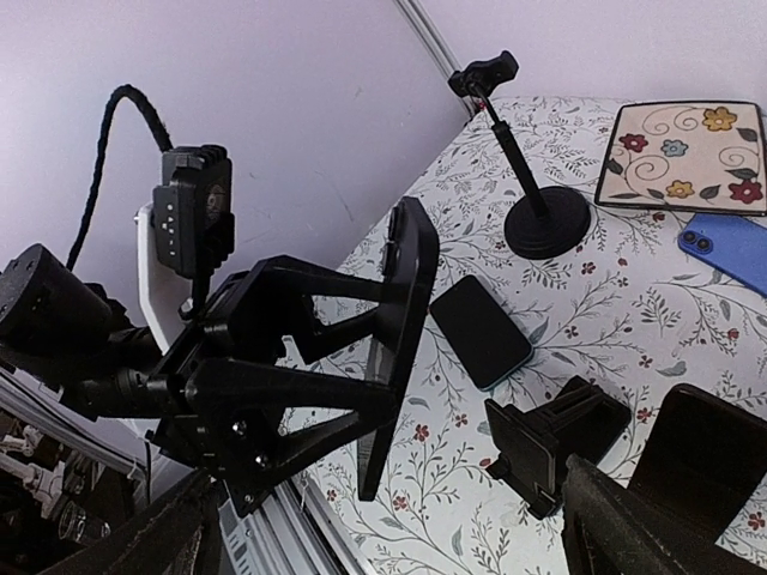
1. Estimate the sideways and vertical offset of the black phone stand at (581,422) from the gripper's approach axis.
155 mm to the right / 133 mm down
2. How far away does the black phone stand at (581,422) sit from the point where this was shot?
~286 mm
